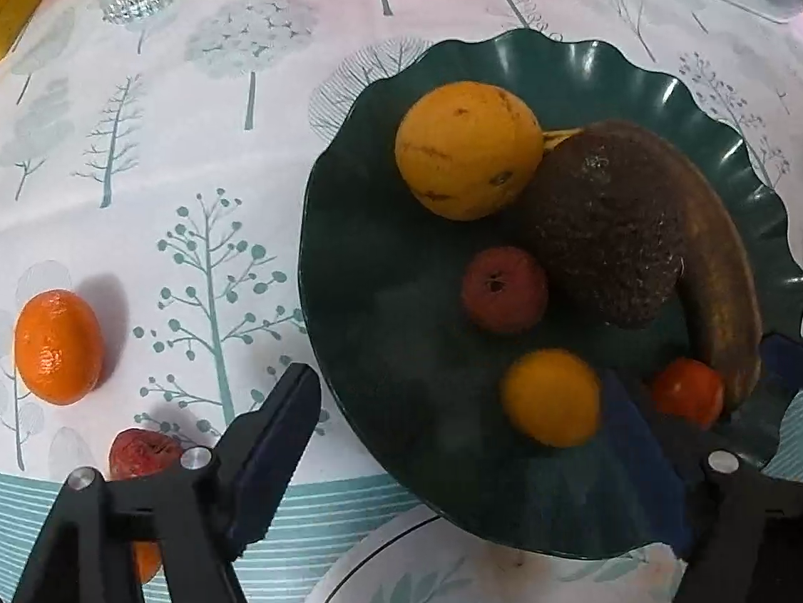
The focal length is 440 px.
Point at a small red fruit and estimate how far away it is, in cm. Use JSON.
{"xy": [505, 287], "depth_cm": 14.7}
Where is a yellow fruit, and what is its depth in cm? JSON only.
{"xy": [466, 149], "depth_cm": 14.4}
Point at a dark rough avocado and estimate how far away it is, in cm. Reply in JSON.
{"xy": [603, 230], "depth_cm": 13.6}
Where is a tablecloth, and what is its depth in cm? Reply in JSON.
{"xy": [172, 94], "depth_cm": 19.5}
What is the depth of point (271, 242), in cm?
17.3
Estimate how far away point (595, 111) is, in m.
0.21
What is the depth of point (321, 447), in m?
0.15
